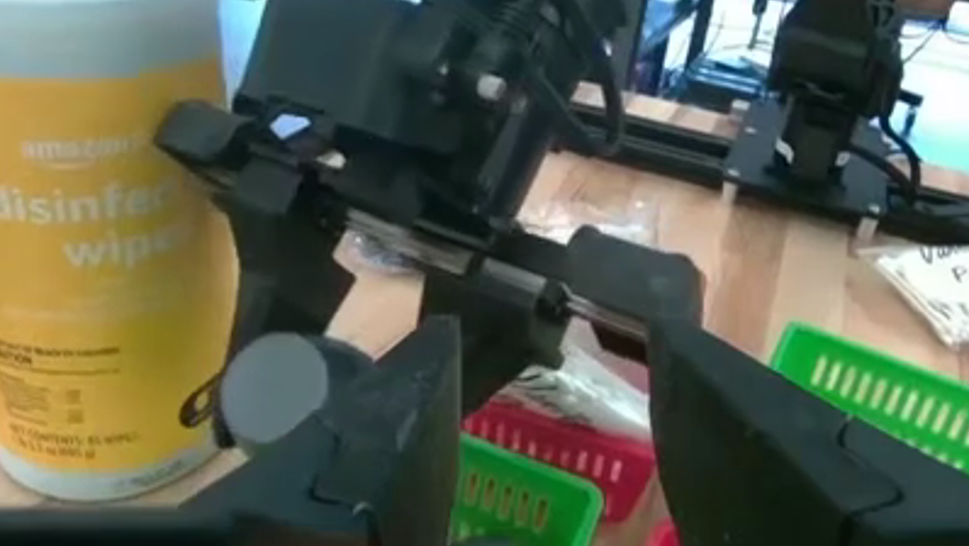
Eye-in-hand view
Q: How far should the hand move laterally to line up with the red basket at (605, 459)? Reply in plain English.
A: Looks like 0.034 metres right.
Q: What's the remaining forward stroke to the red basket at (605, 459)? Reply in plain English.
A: Roughly 0.169 metres ahead of the tips.
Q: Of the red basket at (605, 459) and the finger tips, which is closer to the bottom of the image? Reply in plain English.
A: The red basket at (605, 459) is nearer the bottom of the image than the finger tips.
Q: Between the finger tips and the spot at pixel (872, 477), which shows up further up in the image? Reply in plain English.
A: The finger tips are further up in the image.
